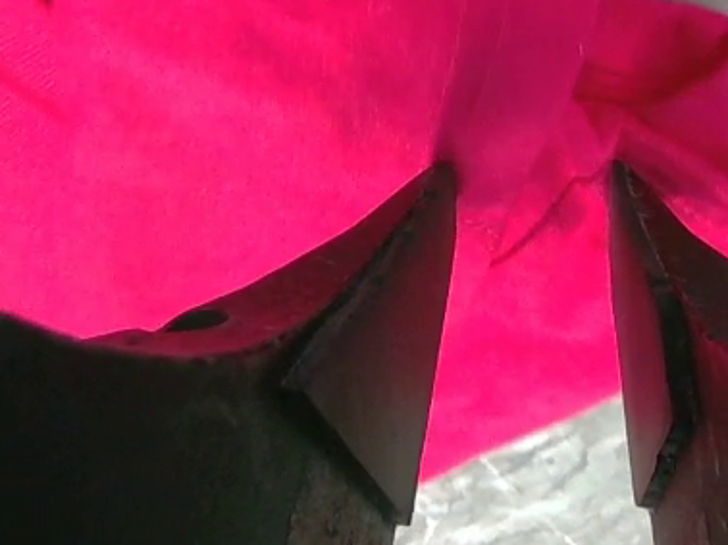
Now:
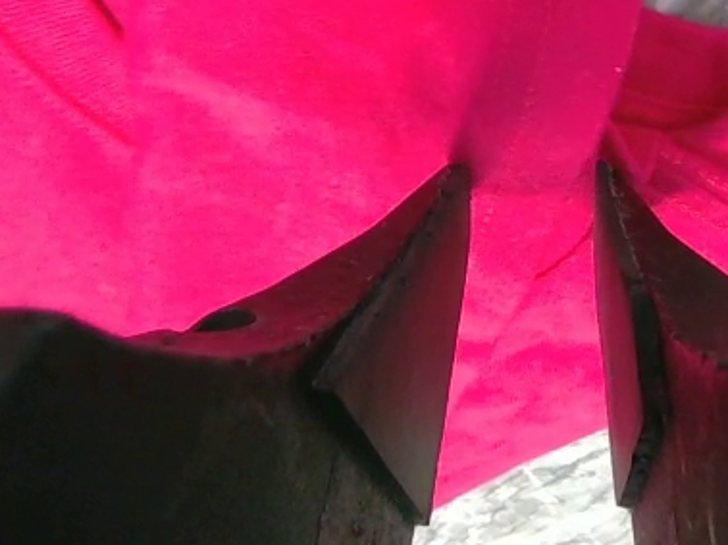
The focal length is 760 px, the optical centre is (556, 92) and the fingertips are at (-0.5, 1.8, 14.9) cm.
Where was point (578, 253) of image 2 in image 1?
[538, 237]
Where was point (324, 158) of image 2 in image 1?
[271, 138]
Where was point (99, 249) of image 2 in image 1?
[26, 230]
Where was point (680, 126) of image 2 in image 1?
[641, 104]
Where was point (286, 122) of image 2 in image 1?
[229, 99]
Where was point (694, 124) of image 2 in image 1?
[654, 102]
